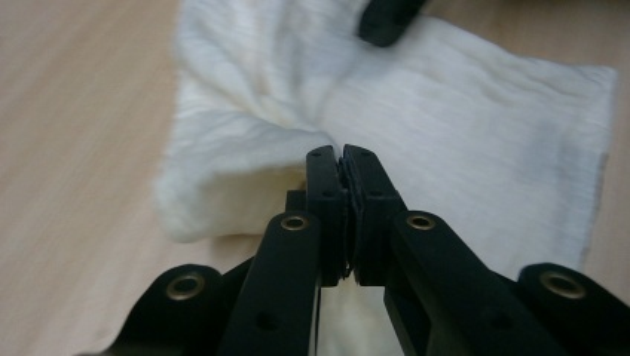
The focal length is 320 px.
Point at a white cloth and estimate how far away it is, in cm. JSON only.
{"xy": [480, 120], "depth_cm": 18.1}
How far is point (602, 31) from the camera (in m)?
0.202
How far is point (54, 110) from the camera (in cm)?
19.9
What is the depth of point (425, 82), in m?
0.191
